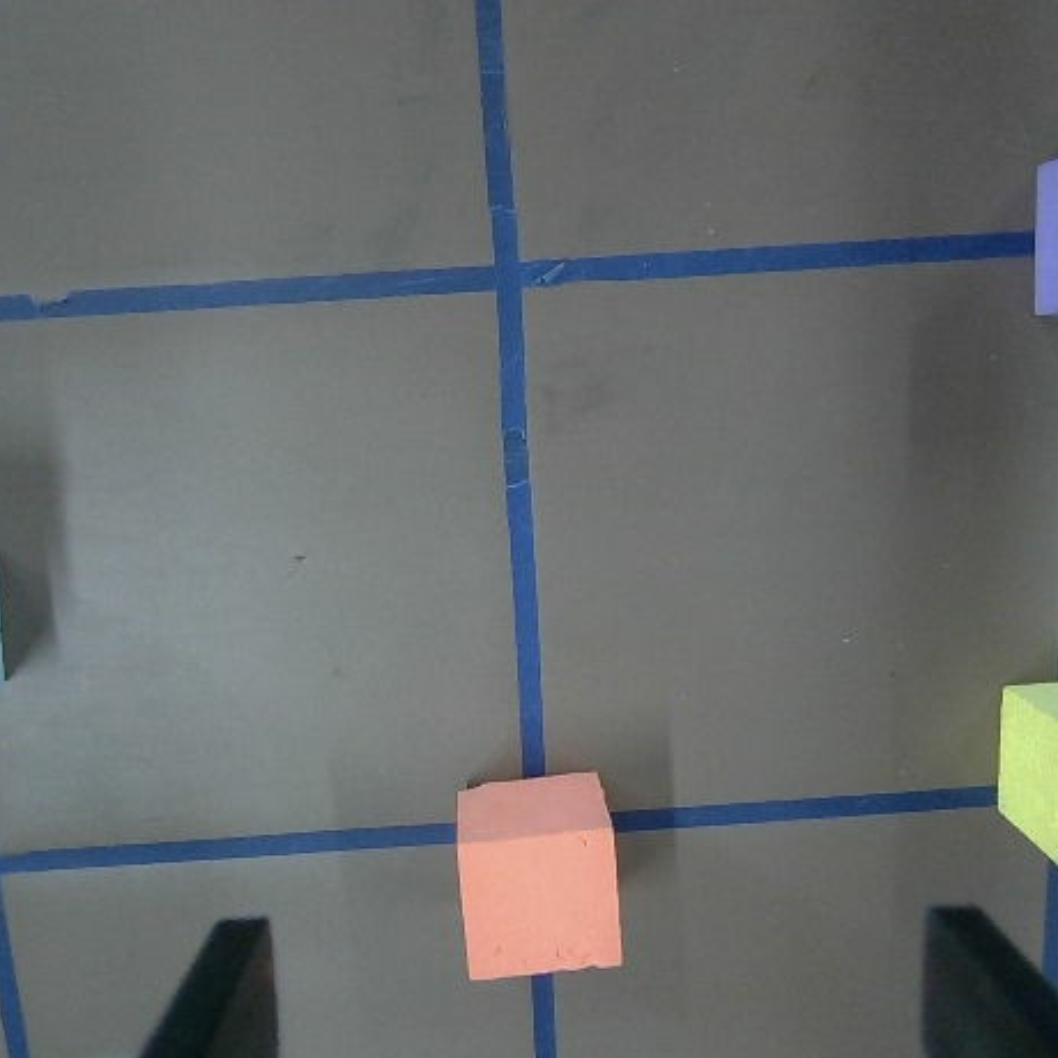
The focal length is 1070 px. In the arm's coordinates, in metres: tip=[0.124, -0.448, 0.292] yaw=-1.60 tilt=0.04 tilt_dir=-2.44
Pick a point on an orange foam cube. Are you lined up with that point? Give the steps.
Orange foam cube: pixel (537, 840)
Where the gripper would land: (526, 593)
Offset right in the picture: about 0.001 m
Offset up in the picture: about -0.086 m
Picture right, in the arm's axes = (cos(yaw), sin(yaw)) = (cos(-1.60), sin(-1.60)) = (-0.029, -1.000)
Picture up, in the arm's axes = (-sin(yaw), cos(yaw)) = (1.000, -0.029)
Move = offset right * picture right + offset up * picture up = 0.001 * (-0.029, -1.000) + (-0.086) * (1.000, -0.029) = (-0.086, 0.001) m
Target = tip + move = (0.124, -0.448) + (-0.086, 0.001) = (0.038, -0.447) m
Distance to move = sqrt((-0.086)^2 + 0.001^2) = 0.086 m
Lined up (within 0.02 m)? 0.086 >= 0.02, so no
